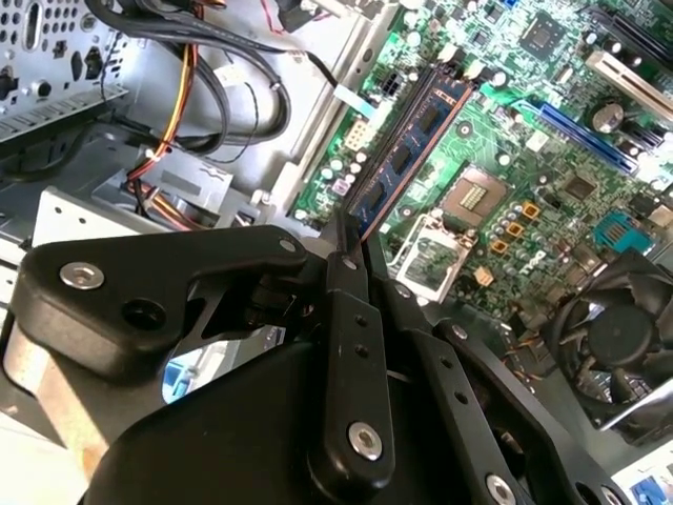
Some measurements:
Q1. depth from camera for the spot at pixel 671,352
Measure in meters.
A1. about 0.237 m

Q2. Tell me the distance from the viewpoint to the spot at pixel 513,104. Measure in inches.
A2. about 11.3 in

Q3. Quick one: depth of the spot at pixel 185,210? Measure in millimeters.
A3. about 323 mm

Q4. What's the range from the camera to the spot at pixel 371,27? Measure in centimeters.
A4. about 27.5 cm

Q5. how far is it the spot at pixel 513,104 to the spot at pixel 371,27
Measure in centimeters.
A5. about 11.1 cm

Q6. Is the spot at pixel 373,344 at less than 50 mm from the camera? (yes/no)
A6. no

